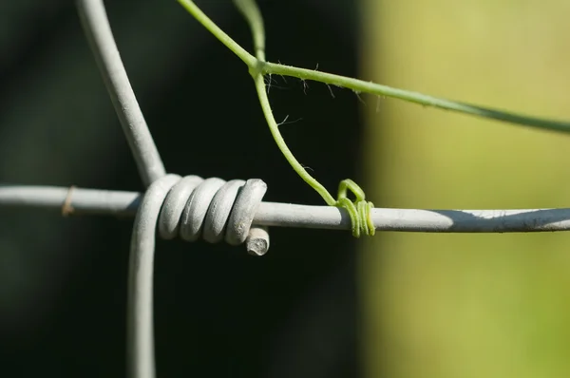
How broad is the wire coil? 7mm
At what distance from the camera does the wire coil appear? 96mm
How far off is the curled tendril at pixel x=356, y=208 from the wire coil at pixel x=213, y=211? 16mm
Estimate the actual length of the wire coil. 14mm
